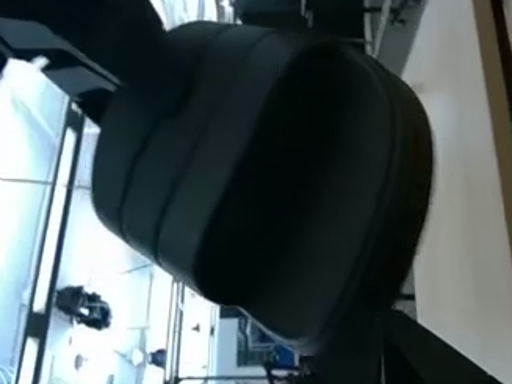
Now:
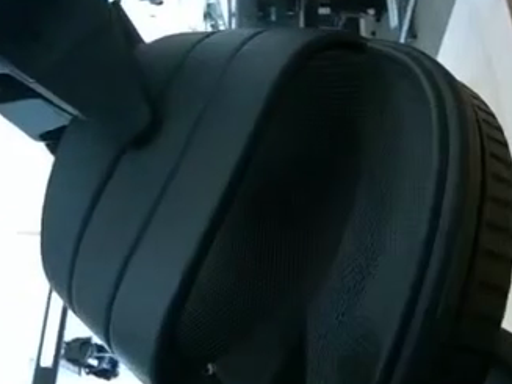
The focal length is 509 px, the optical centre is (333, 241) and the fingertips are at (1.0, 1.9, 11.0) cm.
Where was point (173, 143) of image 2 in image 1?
[198, 116]
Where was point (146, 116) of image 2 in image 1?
[179, 93]
